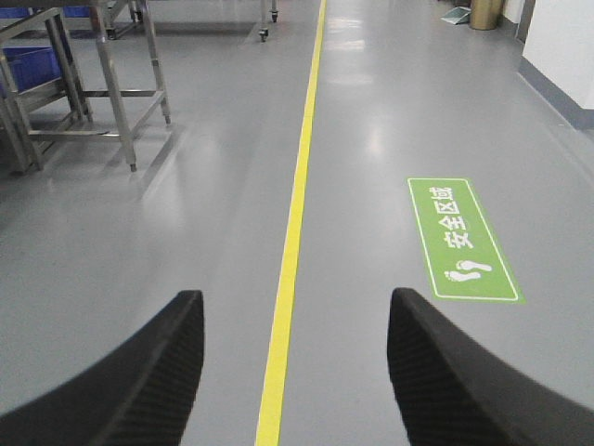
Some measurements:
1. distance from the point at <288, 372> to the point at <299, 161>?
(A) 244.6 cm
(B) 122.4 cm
(B) 122.4 cm
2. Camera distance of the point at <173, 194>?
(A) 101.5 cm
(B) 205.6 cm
(B) 205.6 cm
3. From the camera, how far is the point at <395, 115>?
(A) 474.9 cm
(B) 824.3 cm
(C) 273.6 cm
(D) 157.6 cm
(C) 273.6 cm
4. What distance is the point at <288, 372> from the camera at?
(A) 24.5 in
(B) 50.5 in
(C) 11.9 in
(B) 50.5 in
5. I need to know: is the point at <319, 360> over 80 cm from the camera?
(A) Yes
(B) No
(A) Yes
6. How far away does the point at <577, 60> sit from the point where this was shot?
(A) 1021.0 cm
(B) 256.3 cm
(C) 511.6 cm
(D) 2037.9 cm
(B) 256.3 cm
